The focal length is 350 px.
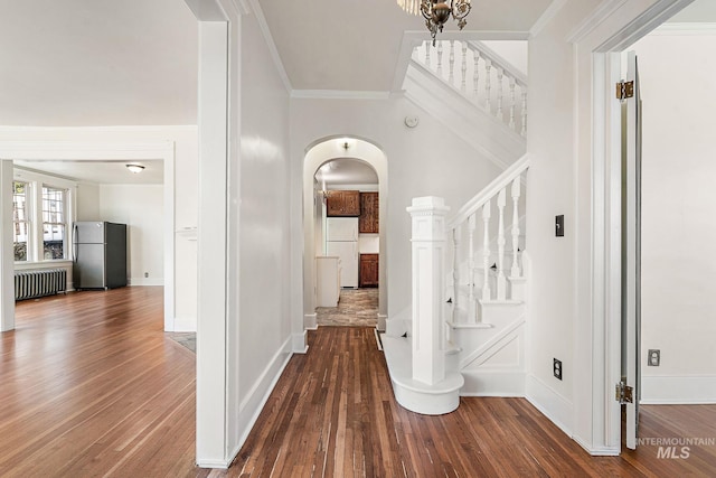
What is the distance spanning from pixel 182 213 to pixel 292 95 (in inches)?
84.5

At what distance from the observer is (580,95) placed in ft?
6.25

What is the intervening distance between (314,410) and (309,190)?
304cm

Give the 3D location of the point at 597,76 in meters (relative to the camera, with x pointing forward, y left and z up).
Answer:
(1.81, -1.23, 0.83)

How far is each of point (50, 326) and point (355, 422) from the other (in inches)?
183

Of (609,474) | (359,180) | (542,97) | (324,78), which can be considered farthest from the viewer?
(359,180)

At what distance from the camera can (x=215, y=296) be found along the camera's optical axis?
5.57 feet

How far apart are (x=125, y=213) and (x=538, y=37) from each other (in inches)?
375

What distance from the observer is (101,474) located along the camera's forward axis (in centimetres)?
163

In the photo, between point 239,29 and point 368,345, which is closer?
point 239,29

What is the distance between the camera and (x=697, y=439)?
1899 millimetres

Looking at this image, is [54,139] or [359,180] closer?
[54,139]

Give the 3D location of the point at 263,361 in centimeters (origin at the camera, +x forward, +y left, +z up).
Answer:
(242, 65, -84)

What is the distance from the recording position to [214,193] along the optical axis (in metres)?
1.70

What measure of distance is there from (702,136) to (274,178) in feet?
9.78

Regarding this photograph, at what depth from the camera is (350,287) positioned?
28.0 ft

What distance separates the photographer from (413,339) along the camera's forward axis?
241 cm

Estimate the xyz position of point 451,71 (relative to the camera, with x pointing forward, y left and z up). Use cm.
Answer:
(346, -91, 164)

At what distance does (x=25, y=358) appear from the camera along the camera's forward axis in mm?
3279

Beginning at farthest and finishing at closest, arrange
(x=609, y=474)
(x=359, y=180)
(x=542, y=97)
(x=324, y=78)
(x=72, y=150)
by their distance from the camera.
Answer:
1. (x=359, y=180)
2. (x=72, y=150)
3. (x=324, y=78)
4. (x=542, y=97)
5. (x=609, y=474)

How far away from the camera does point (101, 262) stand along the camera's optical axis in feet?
25.5

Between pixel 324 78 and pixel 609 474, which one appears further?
pixel 324 78

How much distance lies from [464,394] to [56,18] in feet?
12.0
